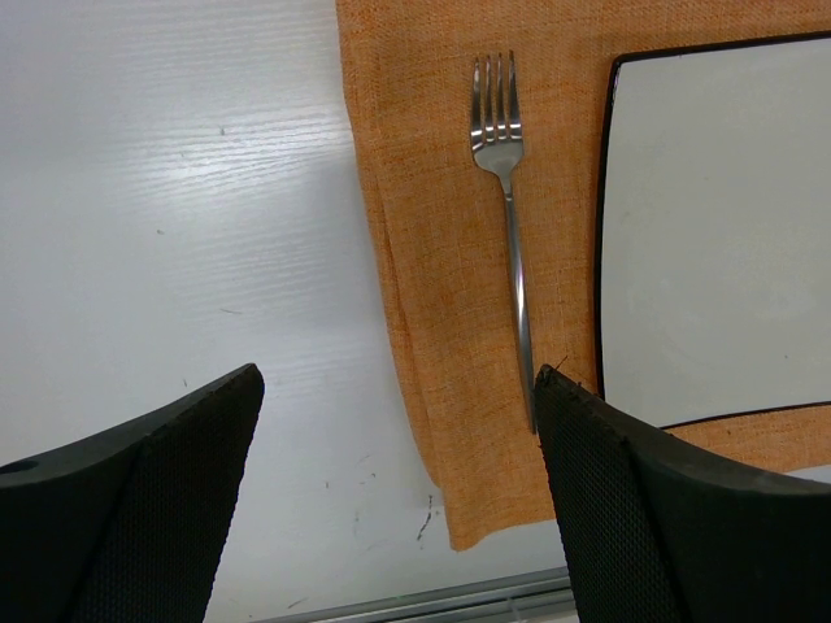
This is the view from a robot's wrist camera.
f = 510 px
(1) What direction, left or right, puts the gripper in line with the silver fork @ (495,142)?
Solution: right
